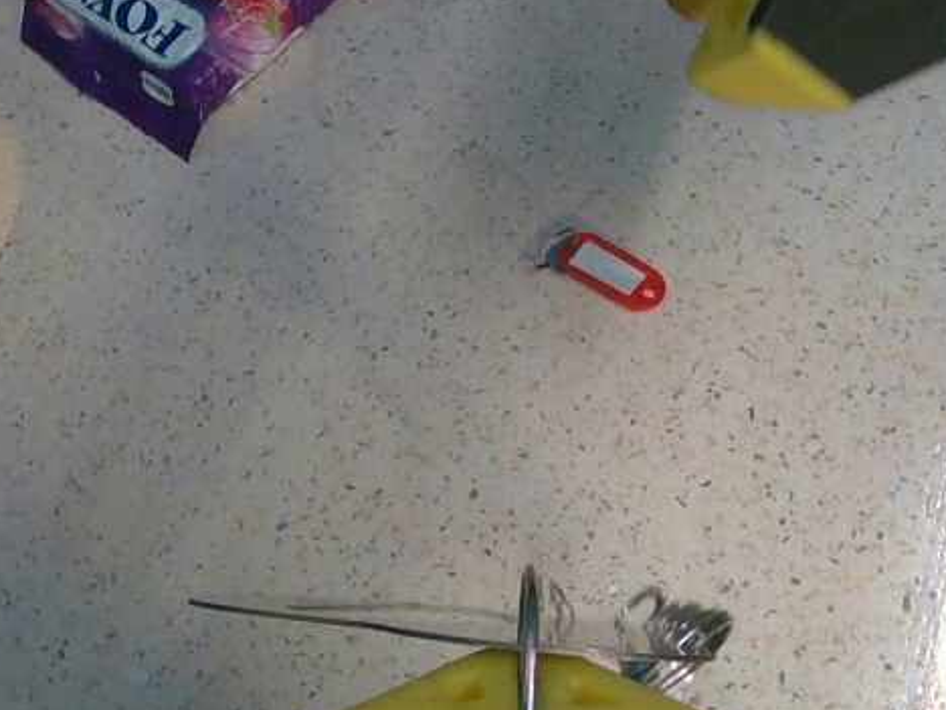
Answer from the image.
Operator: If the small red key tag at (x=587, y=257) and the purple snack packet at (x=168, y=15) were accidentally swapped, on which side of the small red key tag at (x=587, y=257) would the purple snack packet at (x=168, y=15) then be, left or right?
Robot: right
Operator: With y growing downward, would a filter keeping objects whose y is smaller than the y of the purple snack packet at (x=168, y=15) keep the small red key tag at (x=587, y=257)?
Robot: no
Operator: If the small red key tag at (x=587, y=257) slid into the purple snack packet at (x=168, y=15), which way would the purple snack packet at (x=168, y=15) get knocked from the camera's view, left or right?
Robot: left
